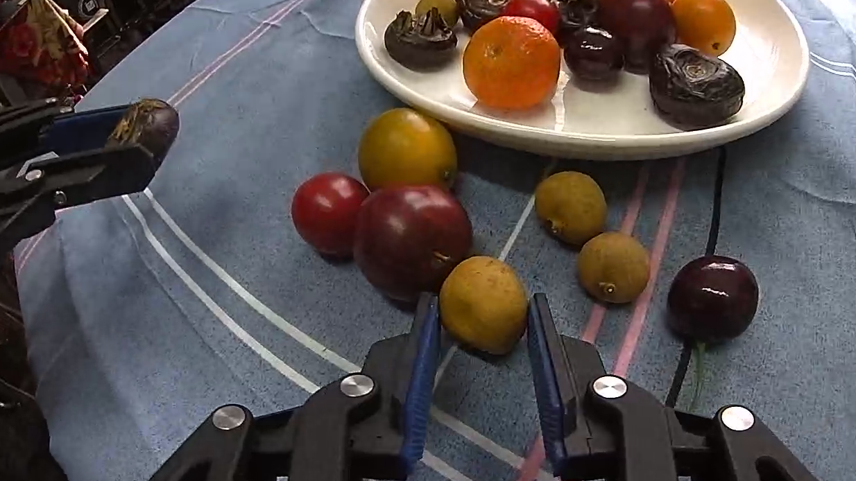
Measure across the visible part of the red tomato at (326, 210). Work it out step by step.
Physical span ≈ 3.0 cm
Edges: (315, 251), (337, 172)
Apparent span = √((337 - 315)² + (251 - 172)²) = 82 px
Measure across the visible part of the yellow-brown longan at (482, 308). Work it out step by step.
Physical span ≈ 2.7 cm
Edges: (459, 343), (511, 267)
Apparent span = √((511 - 459)² + (343 - 267)²) = 92 px
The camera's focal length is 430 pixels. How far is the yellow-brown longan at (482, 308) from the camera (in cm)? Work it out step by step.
Depth = focal length × physical span / apparent span = 430 × 2.7 / 92 = 12.6 cm
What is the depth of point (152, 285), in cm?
15.2
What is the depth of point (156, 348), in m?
0.130
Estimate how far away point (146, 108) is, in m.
0.126
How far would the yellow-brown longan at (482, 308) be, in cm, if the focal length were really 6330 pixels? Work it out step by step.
Depth = focal length × physical span / apparent span = 6330 × 2.7 / 92 = 185.8 cm
